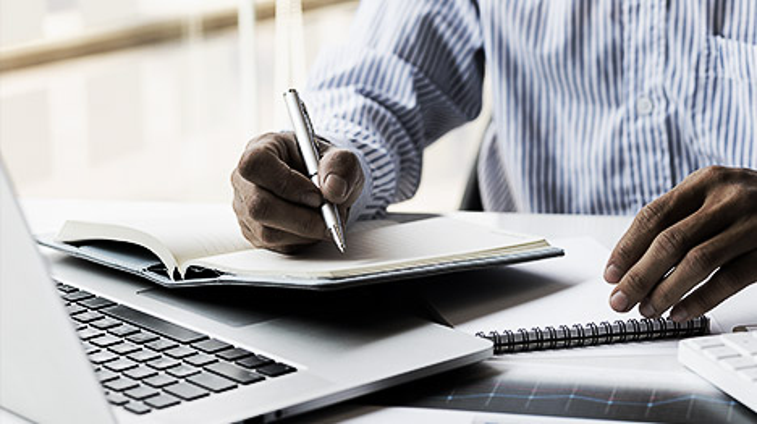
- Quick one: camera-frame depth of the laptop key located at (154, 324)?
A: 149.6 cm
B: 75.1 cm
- B
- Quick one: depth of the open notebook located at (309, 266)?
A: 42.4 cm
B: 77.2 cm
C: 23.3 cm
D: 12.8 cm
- B
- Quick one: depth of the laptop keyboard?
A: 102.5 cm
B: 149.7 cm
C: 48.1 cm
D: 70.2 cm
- D
